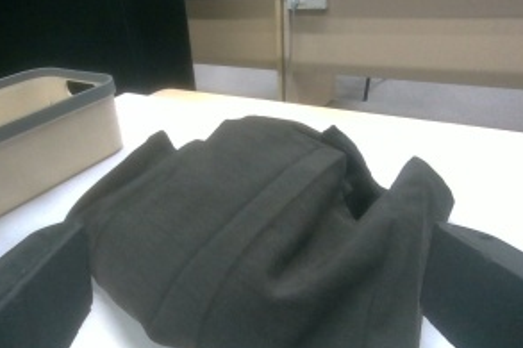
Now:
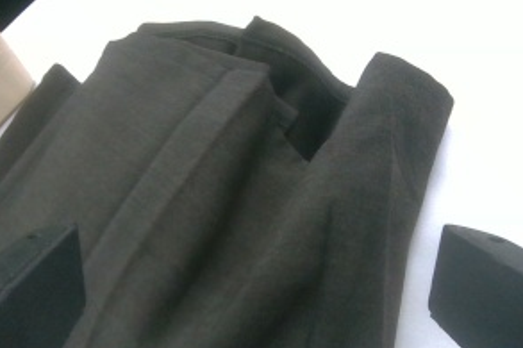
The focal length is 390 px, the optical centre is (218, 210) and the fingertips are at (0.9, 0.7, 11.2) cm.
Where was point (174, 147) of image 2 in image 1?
[285, 178]
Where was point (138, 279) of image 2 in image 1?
[266, 240]
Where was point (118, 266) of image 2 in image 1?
[250, 233]
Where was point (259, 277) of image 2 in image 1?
[348, 251]
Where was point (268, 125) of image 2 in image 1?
[339, 187]
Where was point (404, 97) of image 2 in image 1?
[429, 183]
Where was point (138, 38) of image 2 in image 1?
[254, 119]
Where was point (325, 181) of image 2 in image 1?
[387, 210]
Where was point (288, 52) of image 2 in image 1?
[350, 152]
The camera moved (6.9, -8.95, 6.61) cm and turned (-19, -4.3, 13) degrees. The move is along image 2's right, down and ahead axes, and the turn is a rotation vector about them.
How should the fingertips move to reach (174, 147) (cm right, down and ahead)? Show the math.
Same point in image 1: (285, 178)
Lens distortion: small
With the camera's turn undone = (285, 178) rotated by (19, 4.3, -13) degrees = (298, 18)
Shift in y = 18 - 147 = -129 px
Pixels from centre = 18 - 210 = -192 px
Depth = (focal length * move down - pixels from centre * move ahead) / shift = (390 * (-8.95) - (-192) * 6.61) / (-129) = (-3490.5 - (-1269.12)) / (-129) = -2221.38 / (-129) = 17.2 cm
Right of the camera = (x - centre x) * depth / focal length = (174 - 218) * 17.2 / 390 = -1.9 cm
Down from the camera = (y - centre y) * depth / focal length = (147 - 210) * 17.2 / 390 = -2.8 cm
From the fingertips = (right, down, depth) - fingertips = (-1.9, -2.8, 17.2) - (0.9, 0.7, 11.2) = (-2.8, -3.5, 6.0) cm
Would the fingertips close on that exact spot? no
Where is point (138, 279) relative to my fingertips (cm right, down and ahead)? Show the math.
Same point in image 1: (266, 240)
Lens distortion: small
With the camera's turn undone = (266, 240) rotated by (19, 4.3, -13) degrees = (289, 93)
Shift in y = 93 - 279 = -186 px
Pixels from centre = 93 - 210 = -117 px
Depth = (focal length * move down - pixels from centre * move ahead) / shift = (390 * (-8.95) - (-117) * 6.61) / (-186) = (-3490.5 - (-773.37)) / (-186) = -2717.13 / (-186) = 14.6 cm
Right of the camera = (x - centre x) * depth / focal length = (138 - 218) * 14.6 / 390 = -3.0 cm
Down from the camera = (y - centre y) * depth / focal length = (279 - 210) * 14.6 / 390 = 2.6 cm
From the fingertips = (right, down, depth) - fingertips = (-3.0, 2.6, 14.6) - (0.9, 0.7, 11.2) = (-3.9, 1.9, 3.4) cm
Would the fingertips close on that exact spot? no
